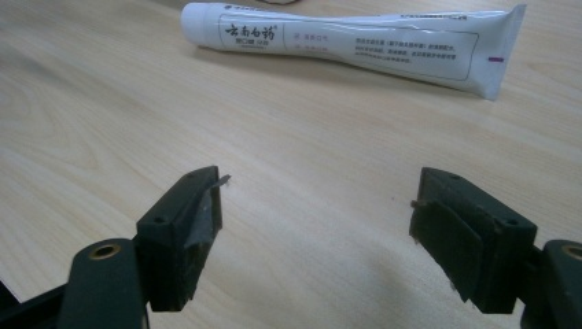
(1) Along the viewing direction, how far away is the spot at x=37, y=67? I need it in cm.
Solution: Approximately 21.9 centimetres.
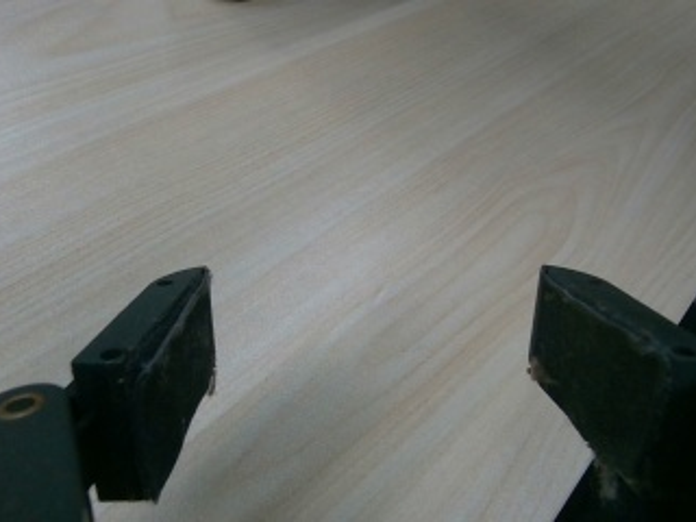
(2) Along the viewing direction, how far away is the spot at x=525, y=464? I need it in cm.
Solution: Approximately 13.7 centimetres.
